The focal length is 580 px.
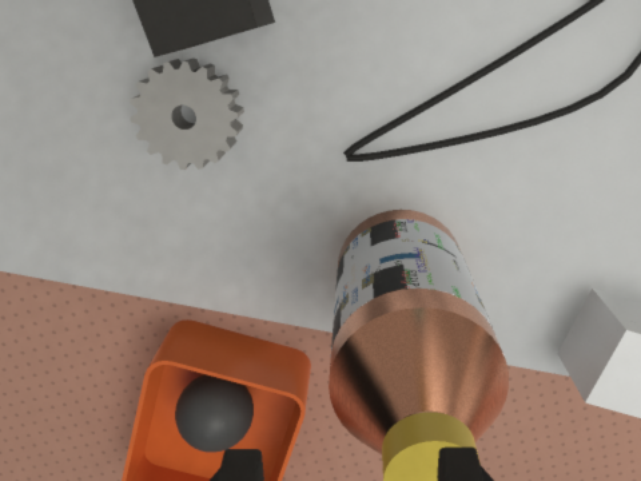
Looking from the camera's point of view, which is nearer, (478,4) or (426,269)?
(426,269)

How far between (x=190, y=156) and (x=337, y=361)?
128 millimetres

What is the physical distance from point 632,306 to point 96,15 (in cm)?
30.4

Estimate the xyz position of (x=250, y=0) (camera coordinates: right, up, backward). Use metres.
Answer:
(-0.026, 0.090, -0.222)

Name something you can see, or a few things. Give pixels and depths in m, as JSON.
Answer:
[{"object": "gear", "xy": [171, 122], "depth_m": 0.275}, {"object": "cube", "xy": [629, 357], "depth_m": 0.276}, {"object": "ball", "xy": [214, 413], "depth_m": 0.309}, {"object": "bottle", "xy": [411, 345], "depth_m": 0.197}, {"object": "tray", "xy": [225, 361], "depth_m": 0.310}]

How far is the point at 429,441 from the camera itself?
0.553ft

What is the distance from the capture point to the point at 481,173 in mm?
292

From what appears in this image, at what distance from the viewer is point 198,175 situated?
0.989 feet

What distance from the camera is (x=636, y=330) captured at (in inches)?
10.78

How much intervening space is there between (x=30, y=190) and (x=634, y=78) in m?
0.306

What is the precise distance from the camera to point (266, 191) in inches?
11.91

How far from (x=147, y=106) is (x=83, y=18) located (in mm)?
51

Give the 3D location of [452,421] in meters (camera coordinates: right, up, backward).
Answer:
(0.041, -0.056, -0.178)

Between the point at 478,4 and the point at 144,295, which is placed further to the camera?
the point at 144,295

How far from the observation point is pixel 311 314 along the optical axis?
32.8 cm

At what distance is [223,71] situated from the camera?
0.281 metres

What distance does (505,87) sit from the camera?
0.275 metres
